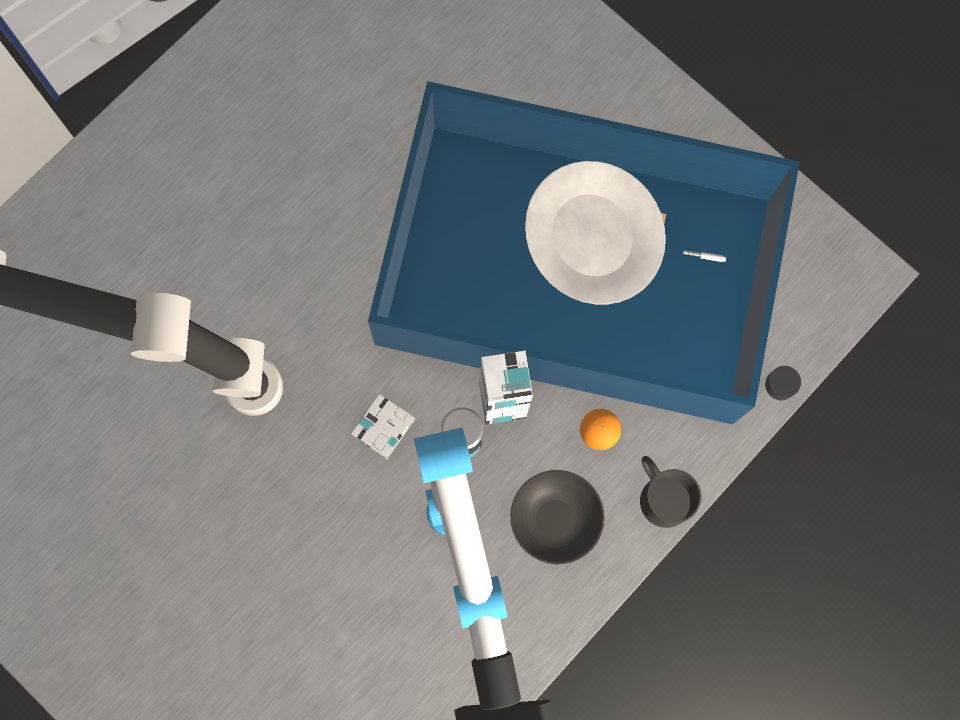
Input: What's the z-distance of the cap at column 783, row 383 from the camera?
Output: 2.19 m
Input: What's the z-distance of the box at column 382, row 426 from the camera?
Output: 2.17 m
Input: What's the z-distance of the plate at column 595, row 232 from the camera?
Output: 2.20 m
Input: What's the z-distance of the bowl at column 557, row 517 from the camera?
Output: 2.17 m
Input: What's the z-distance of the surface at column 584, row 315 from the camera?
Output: 2.24 m
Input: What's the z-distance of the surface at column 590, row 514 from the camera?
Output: 2.15 m
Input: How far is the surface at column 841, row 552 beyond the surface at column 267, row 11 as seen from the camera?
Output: 0.61 m
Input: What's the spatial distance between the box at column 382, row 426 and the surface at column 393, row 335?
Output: 0.16 m
